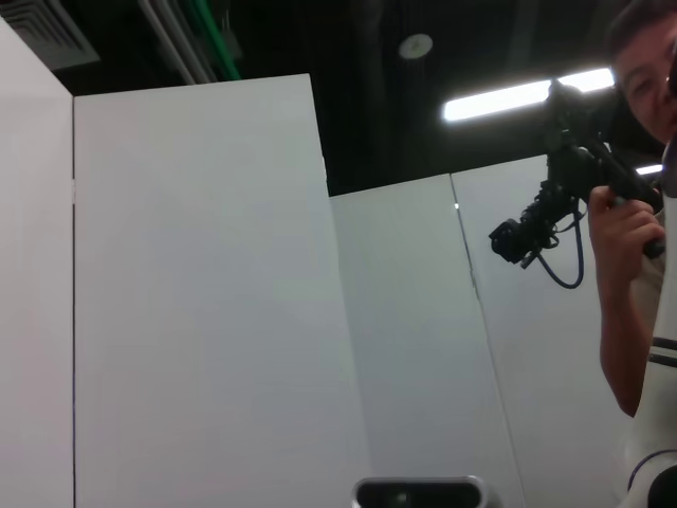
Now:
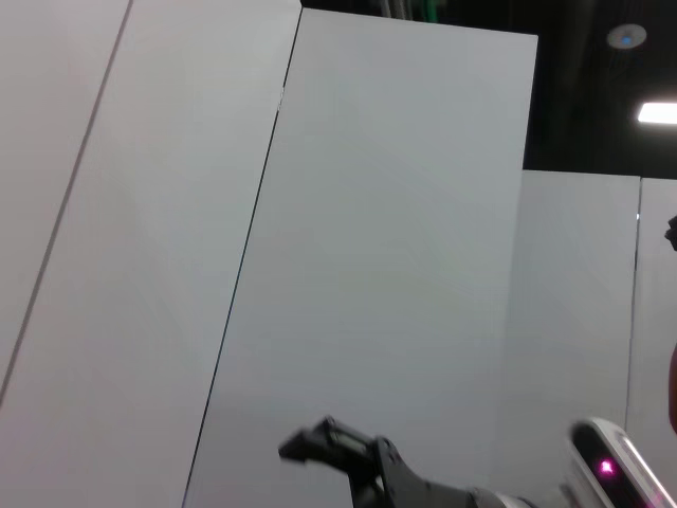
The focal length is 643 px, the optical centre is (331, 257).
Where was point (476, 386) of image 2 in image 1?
[343, 418]
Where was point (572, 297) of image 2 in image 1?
[423, 299]
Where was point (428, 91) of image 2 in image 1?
[223, 148]
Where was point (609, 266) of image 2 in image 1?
[446, 260]
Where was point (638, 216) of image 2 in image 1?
[457, 206]
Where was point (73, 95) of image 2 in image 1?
out of view
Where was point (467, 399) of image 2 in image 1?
[338, 434]
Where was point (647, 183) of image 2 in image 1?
[457, 177]
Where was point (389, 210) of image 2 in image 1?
[216, 272]
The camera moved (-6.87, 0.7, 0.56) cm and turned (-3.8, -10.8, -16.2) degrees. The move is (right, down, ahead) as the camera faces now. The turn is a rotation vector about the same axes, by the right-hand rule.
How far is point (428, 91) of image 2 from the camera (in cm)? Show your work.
Same point in image 1: (223, 148)
Lens distortion: small
Without the rotation = (223, 148) rotated by (3.8, 10.8, 16.2) degrees = (384, 96)
Shift in x = 384 − 428 = -44 px
Pixels from centre = 384 − 331 = 53 px
Depth = (focal length × move right − pixels from centre × move ahead) ÷ shift = (643 × (-6.87) − 53 × 0.56) ÷ (-44) = (-4417.41 − 29.68) ÷ (-44) = -4447.09 ÷ (-44) = 101.1 cm
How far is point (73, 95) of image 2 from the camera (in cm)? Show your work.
Same point in image 1: out of view, so can't triangulate
Depth by eye ≈ 56.6 cm
